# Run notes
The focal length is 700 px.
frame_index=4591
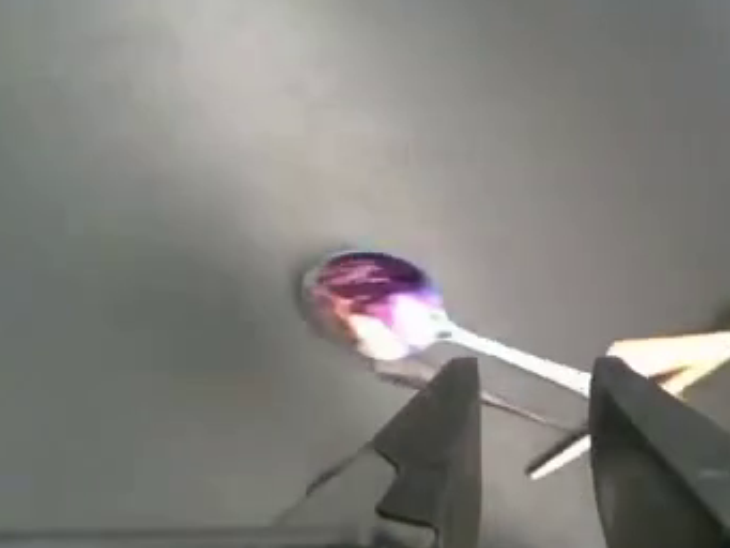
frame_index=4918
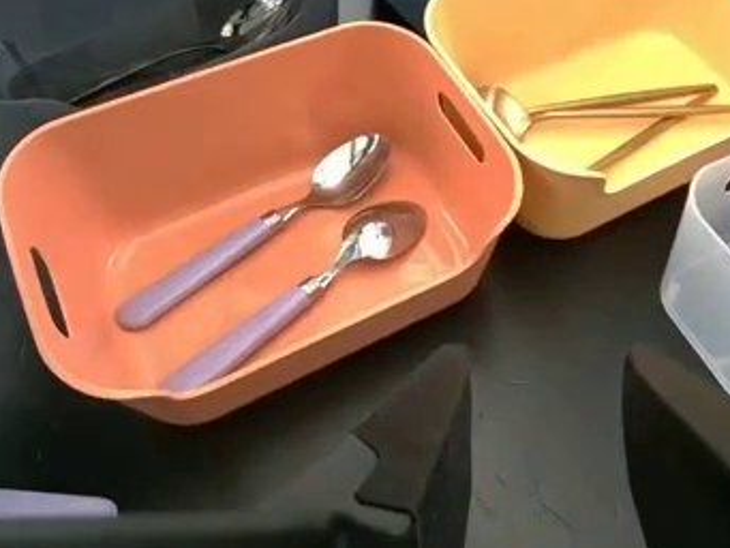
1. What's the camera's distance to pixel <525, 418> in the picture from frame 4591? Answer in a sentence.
The range from the camera to pixel <525, 418> in the picture from frame 4591 is 33 cm.
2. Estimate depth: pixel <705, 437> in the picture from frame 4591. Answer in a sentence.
From the lens, pixel <705, 437> in the picture from frame 4591 is about 7 cm away.
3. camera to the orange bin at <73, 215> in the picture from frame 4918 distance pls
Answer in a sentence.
The distance between the camera and the orange bin at <73, 215> in the picture from frame 4918 comes out to 36 cm.
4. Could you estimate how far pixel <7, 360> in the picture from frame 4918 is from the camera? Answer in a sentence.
The distance between the lens and pixel <7, 360> in the picture from frame 4918 is 37 cm.
